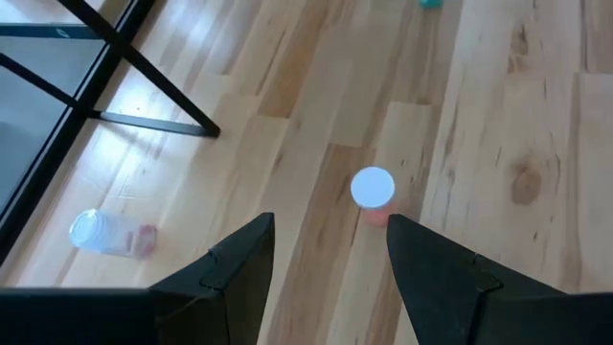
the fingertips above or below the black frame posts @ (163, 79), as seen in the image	Below.
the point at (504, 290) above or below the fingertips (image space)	Below.
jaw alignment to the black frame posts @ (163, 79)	Left 4.9 in, up 1.7 in.
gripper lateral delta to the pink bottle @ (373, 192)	Right 1.1 in.
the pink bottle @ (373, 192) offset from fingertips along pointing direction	2.9 in.
